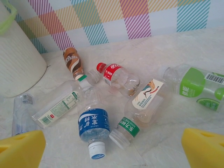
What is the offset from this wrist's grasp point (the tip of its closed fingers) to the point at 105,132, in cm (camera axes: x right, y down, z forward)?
(-1.2, 5.9, 17.8)

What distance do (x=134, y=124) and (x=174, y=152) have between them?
85 millimetres

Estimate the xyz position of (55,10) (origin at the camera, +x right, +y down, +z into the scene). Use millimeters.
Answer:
(-215, -289, 532)

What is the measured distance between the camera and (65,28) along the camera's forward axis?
1.913 feet

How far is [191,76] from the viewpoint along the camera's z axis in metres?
0.269

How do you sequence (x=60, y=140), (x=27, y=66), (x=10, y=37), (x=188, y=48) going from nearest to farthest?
(x=60, y=140) < (x=188, y=48) < (x=10, y=37) < (x=27, y=66)

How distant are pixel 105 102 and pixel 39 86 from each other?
29.2cm

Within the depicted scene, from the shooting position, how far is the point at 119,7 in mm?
467

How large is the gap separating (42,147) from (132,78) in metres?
0.248

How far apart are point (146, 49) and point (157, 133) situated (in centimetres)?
29.0

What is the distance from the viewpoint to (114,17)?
19.62 inches

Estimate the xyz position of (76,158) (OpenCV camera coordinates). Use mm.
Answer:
(-72, 159, 292)

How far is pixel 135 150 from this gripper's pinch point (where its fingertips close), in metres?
0.203

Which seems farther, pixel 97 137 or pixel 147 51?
pixel 147 51

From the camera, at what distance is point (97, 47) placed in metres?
0.569

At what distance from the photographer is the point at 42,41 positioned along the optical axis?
2.191 ft

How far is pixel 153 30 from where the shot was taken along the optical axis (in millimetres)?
499

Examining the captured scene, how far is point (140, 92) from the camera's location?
11.11 inches

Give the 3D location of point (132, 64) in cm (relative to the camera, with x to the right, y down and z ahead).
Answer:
(7.1, -6.3, 43.4)

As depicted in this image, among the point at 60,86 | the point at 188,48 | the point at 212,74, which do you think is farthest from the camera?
the point at 188,48

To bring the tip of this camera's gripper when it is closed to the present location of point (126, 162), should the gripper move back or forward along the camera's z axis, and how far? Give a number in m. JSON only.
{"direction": "forward", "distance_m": 0.165}

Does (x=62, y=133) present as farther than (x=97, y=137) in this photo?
Yes

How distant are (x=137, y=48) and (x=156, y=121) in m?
0.280

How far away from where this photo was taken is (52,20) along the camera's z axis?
569mm

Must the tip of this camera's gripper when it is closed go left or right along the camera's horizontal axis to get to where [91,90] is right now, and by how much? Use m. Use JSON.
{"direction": "left", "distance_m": 0.050}

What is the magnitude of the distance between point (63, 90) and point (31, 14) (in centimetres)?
42.7

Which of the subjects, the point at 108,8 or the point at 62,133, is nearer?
the point at 62,133
